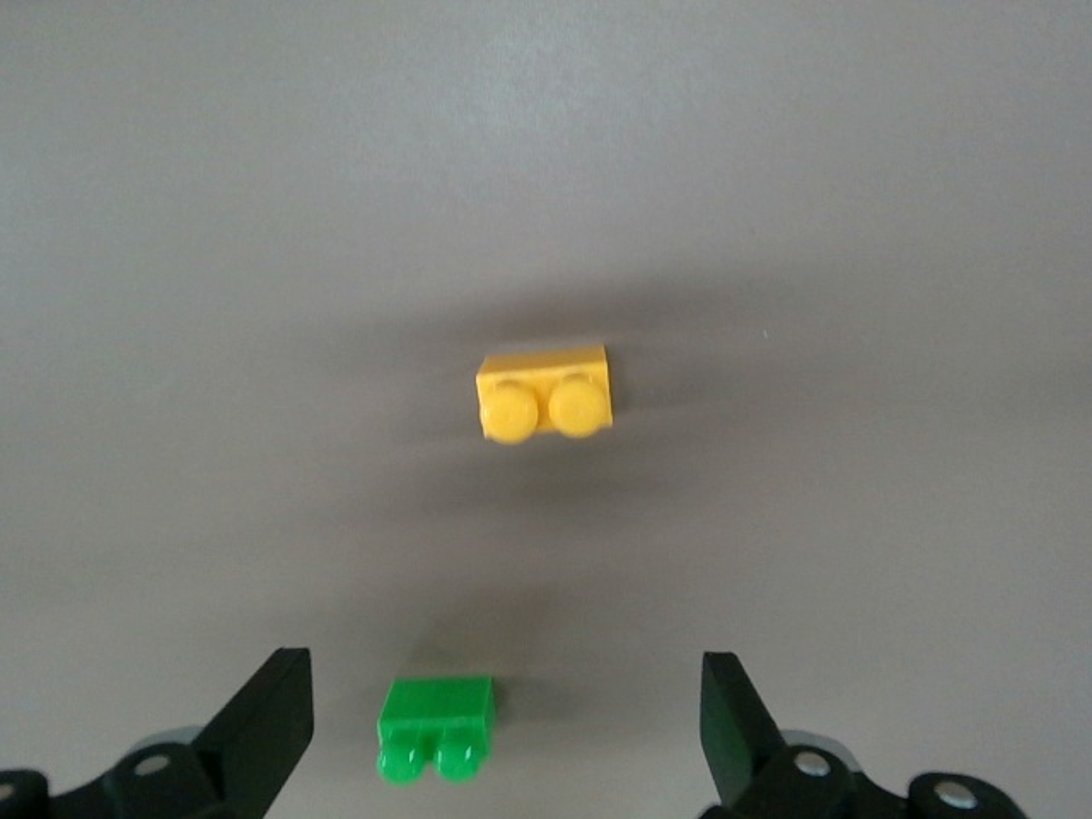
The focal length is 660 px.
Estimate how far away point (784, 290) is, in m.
0.33
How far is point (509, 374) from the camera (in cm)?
31.4
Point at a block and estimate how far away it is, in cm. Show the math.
Pixel: (555, 391)
Endpoints: (480, 402), (609, 390)
Apparent size = sqrt((609 - 480)^2 + (402 - 390)^2) = 130 px
Physical size ≈ 6.0 cm
Distance = focal length * physical size / apparent size = 660 * 6.0 / 130 = 30.5 cm
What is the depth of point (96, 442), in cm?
36.1
